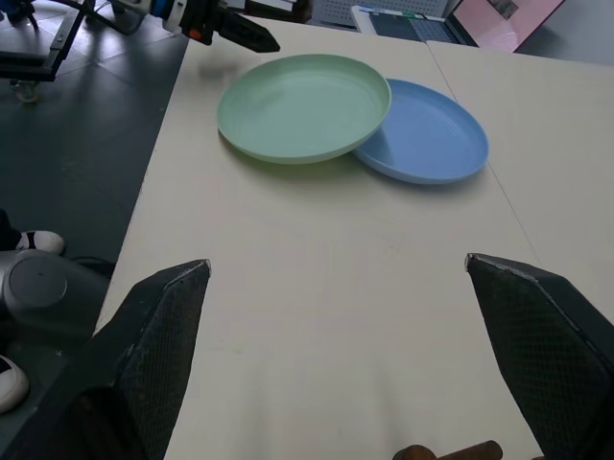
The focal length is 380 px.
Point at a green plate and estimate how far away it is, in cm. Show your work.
Location: (303, 109)
Edges: (218, 109), (388, 109)
Span in pixels = 388 - 218 = 170 px
Physical span ≈ 18.7 cm
Distance from the camera = focal length · physical span / span in pixels = 380 · 18.7 / 170 = 41.8 cm
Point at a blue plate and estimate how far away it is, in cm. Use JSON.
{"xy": [429, 141], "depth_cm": 46.4}
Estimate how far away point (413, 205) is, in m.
0.404
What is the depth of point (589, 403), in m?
0.061
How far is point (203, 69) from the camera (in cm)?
50.5
